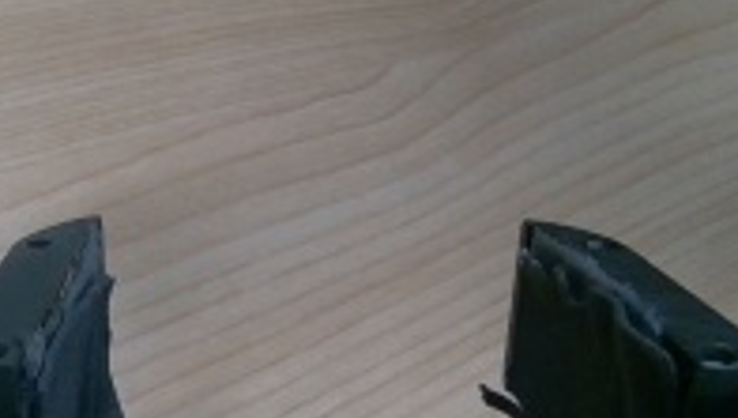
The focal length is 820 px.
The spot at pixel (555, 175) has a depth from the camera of 9 inches.
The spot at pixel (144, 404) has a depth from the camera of 6 inches.
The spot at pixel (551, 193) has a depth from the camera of 9 inches.
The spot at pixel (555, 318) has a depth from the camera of 4 inches.
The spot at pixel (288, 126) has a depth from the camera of 8 inches.
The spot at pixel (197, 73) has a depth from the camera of 8 inches.
